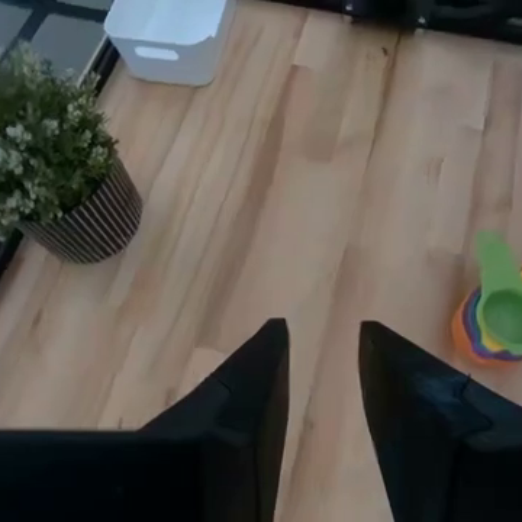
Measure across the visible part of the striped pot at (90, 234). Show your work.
True size ≈ 11.3 cm
Opposite edges: (51, 250), (137, 193)
Apparent size = sqrt((137 - 51)^2 + (250 - 193)^2) = 103 px
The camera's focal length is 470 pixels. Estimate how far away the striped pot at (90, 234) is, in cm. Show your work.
Distance from the camera = focal length * true size / apparent size = 470 * 11.3 / 103 = 51.6 cm
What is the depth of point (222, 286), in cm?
54.4
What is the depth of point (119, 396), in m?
0.50
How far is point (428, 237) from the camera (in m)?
0.56
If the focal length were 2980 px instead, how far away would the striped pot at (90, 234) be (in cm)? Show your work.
Distance from the camera = focal length * true size / apparent size = 2980 * 11.3 / 103 = 326.9 cm
